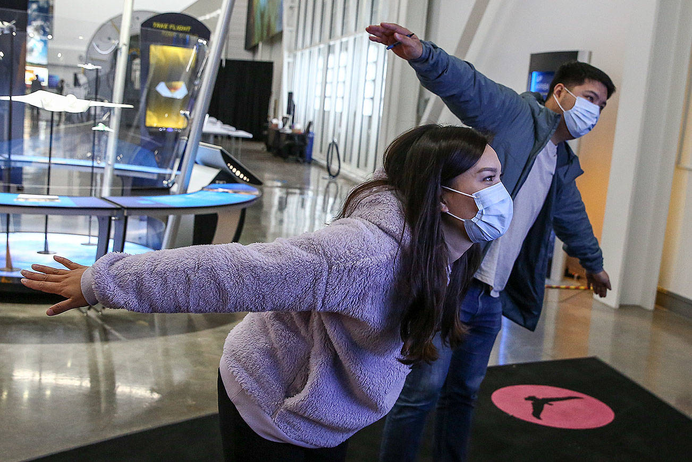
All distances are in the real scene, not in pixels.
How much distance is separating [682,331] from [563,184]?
10.9ft

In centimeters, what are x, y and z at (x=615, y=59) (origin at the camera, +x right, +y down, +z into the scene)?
(249, -158, 617)

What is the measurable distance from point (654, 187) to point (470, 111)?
4.15m

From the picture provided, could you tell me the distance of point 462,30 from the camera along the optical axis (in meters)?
8.12

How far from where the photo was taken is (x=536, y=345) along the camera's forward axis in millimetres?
4512

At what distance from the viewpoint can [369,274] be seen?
3.82ft

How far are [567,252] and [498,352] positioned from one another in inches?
67.6

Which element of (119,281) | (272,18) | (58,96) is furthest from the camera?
(272,18)

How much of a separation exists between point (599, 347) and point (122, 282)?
4129mm

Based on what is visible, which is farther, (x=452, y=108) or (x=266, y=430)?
(x=452, y=108)

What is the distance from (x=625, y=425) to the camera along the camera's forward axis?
3.31 metres

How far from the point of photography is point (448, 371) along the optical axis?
2264 mm

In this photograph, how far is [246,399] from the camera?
1341mm

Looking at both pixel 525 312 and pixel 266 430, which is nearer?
pixel 266 430

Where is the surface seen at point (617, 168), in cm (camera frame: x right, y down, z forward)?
(230, -52, 565)

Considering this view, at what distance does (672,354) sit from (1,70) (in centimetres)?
497

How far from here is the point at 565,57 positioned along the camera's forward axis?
6176mm

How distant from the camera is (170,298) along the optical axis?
1.07 m

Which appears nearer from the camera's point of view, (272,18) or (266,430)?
(266,430)

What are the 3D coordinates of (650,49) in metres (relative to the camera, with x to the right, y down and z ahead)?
(2.43, -1.45, 5.32)

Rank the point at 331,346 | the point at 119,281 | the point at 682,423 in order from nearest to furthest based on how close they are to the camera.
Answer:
the point at 119,281 < the point at 331,346 < the point at 682,423

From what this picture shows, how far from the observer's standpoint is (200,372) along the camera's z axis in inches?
142

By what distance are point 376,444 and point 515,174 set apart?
1.44 m
